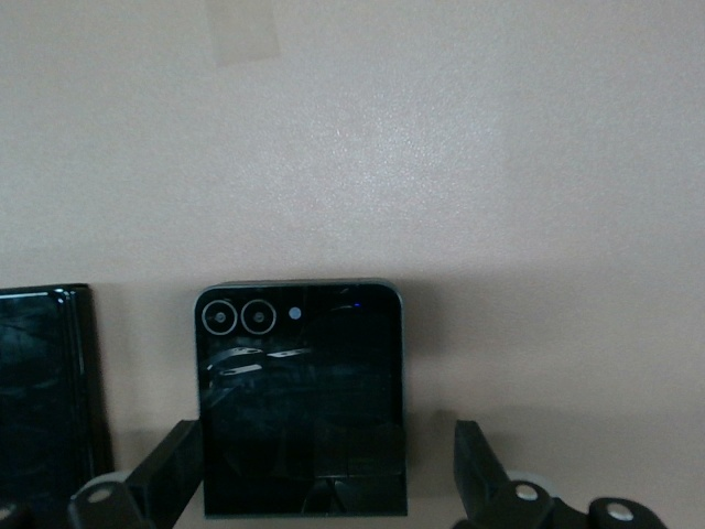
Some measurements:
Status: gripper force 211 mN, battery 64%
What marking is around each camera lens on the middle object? a thin pale ring
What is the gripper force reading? 211 mN
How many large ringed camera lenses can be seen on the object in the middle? two
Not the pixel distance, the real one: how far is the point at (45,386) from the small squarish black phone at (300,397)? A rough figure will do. roughly 0.09 meters
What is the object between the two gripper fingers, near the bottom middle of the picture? a black phone
